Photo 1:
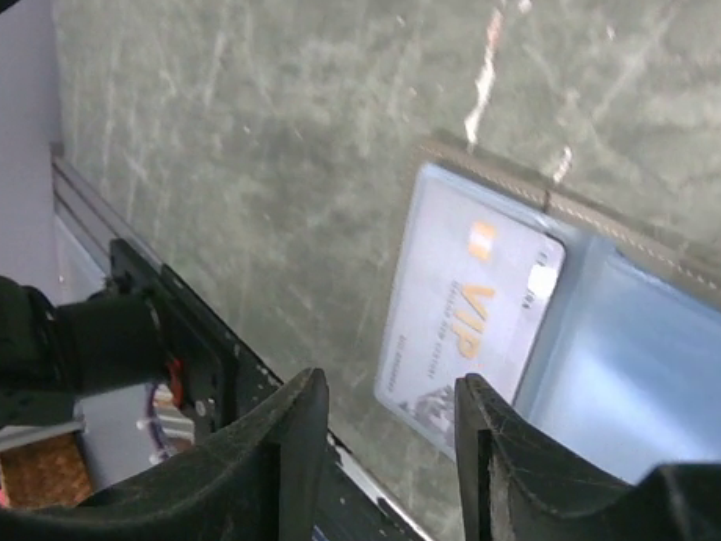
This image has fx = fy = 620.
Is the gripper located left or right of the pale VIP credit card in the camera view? left
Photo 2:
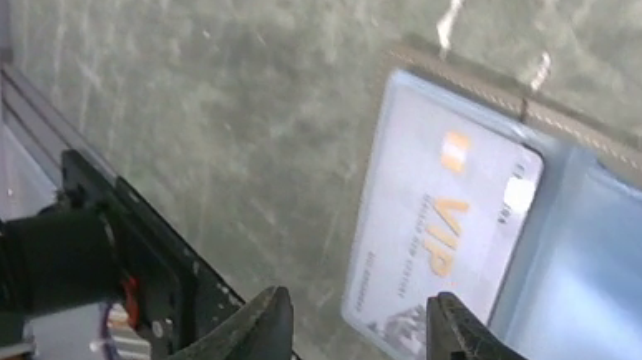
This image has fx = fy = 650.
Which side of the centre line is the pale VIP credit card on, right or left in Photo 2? right
